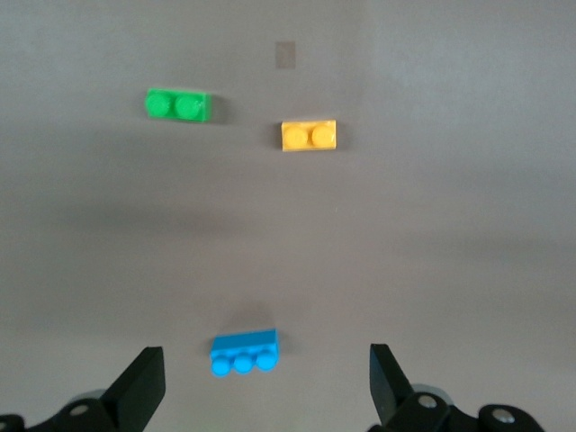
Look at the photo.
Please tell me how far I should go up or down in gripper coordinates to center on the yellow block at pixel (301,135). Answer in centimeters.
Up: 13.8 centimeters.
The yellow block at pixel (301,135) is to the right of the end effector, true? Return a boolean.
True
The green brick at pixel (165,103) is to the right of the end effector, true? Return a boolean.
False
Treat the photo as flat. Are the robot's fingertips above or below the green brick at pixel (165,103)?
Below.
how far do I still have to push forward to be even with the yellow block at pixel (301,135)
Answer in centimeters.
24.8 centimeters.
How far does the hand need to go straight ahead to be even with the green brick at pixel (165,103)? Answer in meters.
0.233 meters.
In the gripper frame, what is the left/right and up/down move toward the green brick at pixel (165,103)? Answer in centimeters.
Left: 12.8 centimeters; up: 17.0 centimeters.
